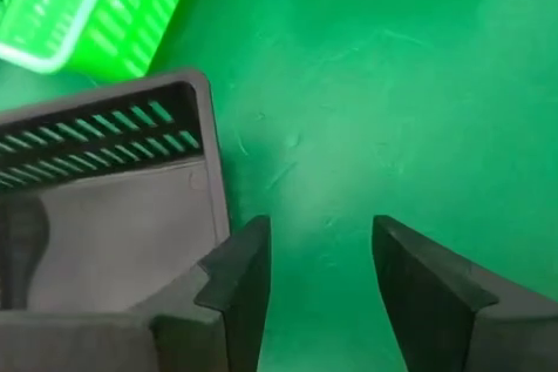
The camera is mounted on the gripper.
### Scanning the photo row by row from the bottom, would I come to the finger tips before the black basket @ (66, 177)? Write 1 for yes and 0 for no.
1.

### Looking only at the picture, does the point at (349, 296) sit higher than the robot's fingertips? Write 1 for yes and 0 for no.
0.

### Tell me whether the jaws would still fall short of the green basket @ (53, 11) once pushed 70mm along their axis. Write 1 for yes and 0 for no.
1

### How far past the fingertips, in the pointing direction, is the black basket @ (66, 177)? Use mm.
About 60mm along the axis.

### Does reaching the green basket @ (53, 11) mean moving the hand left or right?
Looks like left.

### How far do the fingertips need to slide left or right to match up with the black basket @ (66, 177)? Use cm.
10.9cm left, roughly.

